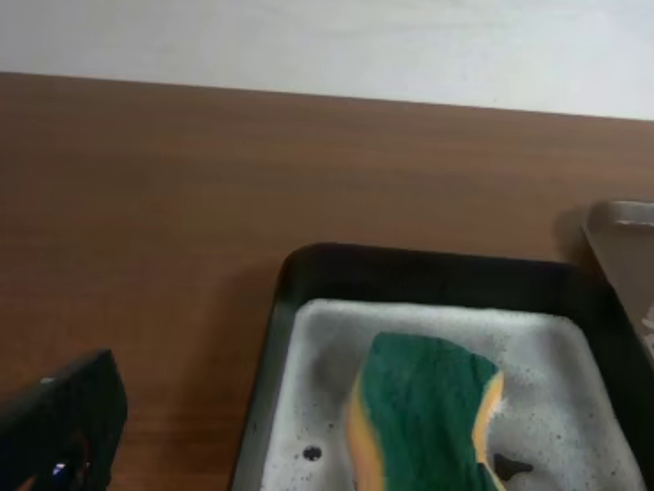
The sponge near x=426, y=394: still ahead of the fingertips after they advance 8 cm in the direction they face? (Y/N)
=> Y
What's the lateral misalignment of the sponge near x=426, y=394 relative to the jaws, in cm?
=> right 0.8
